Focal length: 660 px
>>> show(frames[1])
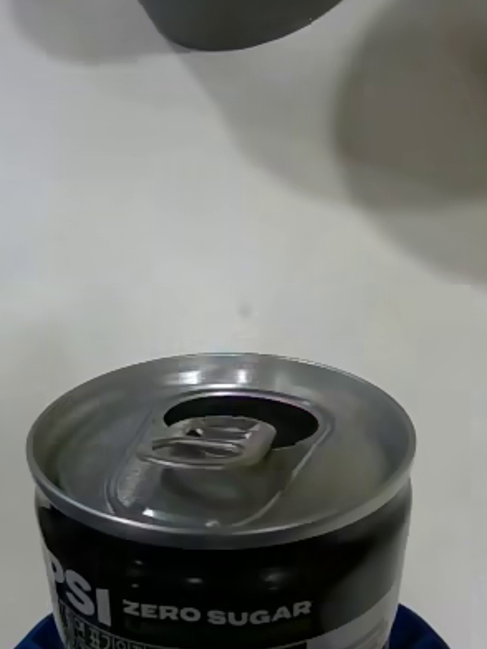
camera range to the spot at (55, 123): 41.5 cm.
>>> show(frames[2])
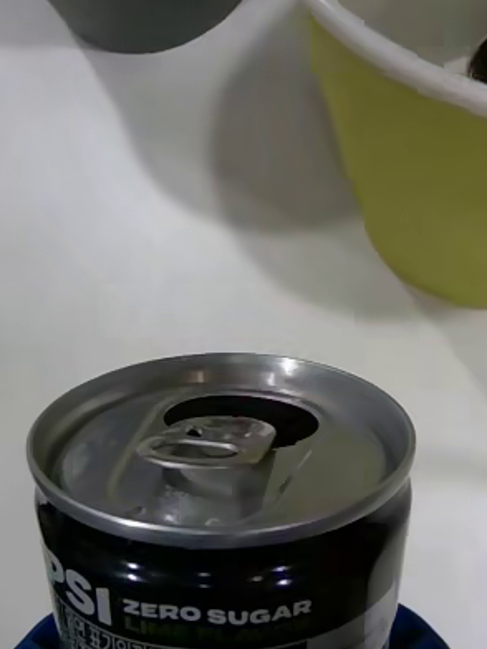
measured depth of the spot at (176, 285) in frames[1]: 33.2 cm.
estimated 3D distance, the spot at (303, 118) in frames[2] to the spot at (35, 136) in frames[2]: 17.9 cm.
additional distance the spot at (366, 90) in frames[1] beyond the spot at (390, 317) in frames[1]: 6.1 cm.
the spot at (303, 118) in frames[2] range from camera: 41.1 cm.
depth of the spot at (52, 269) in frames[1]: 36.1 cm.
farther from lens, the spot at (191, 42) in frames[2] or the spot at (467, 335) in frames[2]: The spot at (191, 42) in frames[2].
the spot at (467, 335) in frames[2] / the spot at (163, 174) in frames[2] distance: 20.9 cm.
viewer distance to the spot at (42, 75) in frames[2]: 45.7 cm.
